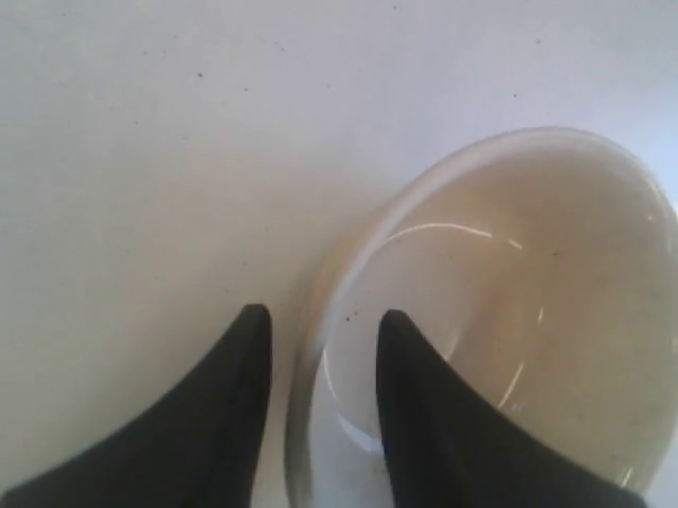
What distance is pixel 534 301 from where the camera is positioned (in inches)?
6.80

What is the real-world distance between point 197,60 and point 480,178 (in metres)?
0.089

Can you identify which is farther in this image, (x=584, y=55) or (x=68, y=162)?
(x=584, y=55)

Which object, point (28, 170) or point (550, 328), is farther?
point (550, 328)

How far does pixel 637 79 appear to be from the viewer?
0.658 ft

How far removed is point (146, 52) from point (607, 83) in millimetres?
161

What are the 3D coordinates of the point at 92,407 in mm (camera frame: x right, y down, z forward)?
(-62, 45, 133)

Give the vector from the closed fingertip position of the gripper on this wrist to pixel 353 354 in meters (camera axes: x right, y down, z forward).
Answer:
(0.005, 0.004, 0.032)

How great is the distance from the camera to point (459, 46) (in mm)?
169

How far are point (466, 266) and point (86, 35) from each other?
12.4cm

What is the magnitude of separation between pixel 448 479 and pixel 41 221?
10.9 centimetres

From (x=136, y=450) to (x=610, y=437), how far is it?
0.151 meters

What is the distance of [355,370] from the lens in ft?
0.502

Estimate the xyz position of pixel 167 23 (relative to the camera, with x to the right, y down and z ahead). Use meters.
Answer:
(-0.043, -0.053, 0.135)

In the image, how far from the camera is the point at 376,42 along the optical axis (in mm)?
158

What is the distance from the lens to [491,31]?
0.173 meters

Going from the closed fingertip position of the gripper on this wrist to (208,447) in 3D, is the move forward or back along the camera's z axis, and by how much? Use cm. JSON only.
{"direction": "back", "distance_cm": 4.9}

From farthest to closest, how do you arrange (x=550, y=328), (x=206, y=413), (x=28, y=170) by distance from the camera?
(x=550, y=328) → (x=28, y=170) → (x=206, y=413)

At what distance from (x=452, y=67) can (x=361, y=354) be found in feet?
0.312

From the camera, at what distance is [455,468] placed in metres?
0.067

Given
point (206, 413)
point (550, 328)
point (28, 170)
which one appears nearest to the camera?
point (206, 413)

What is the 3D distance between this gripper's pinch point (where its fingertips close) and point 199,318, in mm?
43

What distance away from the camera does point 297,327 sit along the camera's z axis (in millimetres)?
153

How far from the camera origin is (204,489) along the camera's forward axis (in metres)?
0.060

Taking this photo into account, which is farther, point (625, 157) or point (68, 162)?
point (625, 157)

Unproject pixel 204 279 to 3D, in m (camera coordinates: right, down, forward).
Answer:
(-0.036, 0.013, 0.142)

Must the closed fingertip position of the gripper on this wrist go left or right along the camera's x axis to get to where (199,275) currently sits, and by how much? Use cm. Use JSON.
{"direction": "left", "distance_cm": 3.7}
